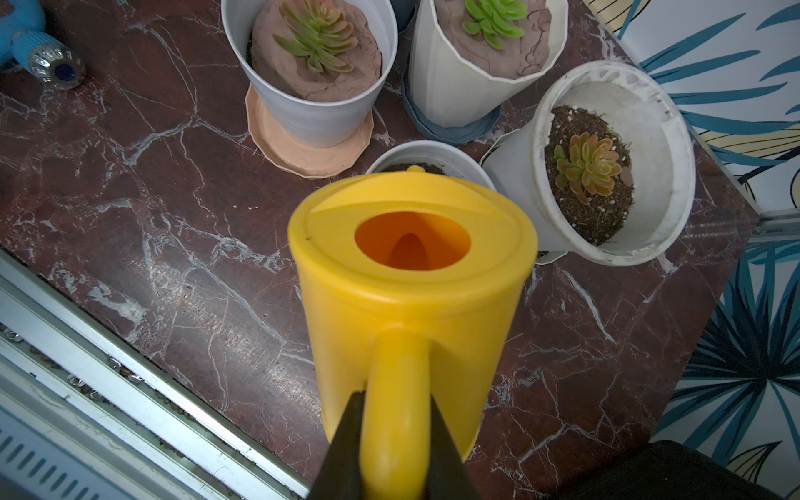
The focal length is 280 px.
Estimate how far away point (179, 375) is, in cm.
28.7
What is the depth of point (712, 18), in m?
0.381
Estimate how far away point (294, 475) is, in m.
0.304
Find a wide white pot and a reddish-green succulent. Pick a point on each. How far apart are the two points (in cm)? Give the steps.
Wide white pot: at (604, 87), depth ≈ 26.3 cm
Reddish-green succulent: at (587, 172), depth ≈ 27.1 cm
Gap across the image ≈ 7.3 cm
Depth gap = 27.1 - 26.3 = 0.8 cm
Distance = √(gap across the image² + depth gap²) = √(7.3² + 0.8²) = 7.3 cm
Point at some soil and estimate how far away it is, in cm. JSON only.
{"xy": [598, 219], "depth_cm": 28.5}
